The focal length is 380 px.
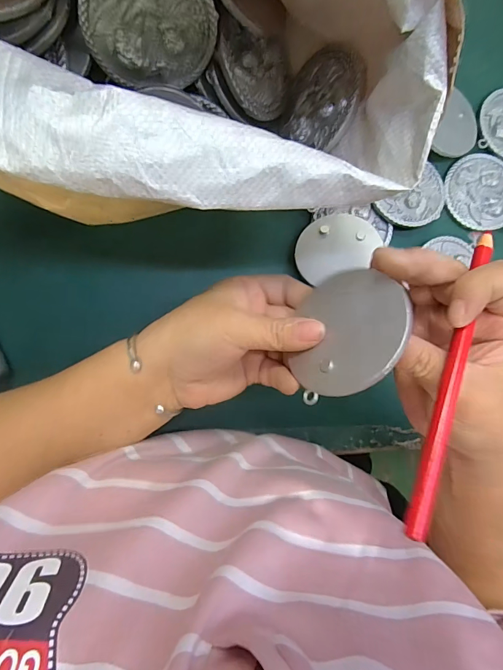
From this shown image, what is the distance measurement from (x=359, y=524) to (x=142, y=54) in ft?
0.993

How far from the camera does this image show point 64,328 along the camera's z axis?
332 mm

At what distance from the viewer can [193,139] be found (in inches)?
6.57

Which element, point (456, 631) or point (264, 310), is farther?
point (264, 310)

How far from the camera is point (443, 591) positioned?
0.619 ft

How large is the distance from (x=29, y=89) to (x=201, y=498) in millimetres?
212

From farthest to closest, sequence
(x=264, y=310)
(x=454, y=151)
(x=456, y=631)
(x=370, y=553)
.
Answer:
(x=454, y=151), (x=264, y=310), (x=370, y=553), (x=456, y=631)

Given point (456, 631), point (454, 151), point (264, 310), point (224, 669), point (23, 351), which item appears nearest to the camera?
point (224, 669)

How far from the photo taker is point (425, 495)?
17.2cm

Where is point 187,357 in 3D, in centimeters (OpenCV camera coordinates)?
(-3.7, 1.3, 21.4)

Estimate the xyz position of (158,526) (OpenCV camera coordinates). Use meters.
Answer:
(-0.046, 0.094, 0.189)

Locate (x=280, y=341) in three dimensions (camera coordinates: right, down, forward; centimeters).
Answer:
(1.7, 0.4, 21.9)

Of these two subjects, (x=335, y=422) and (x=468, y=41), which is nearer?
(x=335, y=422)

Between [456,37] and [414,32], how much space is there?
0.062ft

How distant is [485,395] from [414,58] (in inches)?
6.70

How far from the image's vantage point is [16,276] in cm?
31.7

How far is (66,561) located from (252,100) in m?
0.278

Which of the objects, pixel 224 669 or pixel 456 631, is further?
pixel 456 631

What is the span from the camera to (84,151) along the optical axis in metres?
0.158

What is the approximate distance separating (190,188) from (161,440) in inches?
6.79

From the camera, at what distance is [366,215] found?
13.62 inches

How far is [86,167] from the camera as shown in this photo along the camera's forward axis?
0.161m

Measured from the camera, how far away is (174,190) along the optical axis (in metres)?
0.173
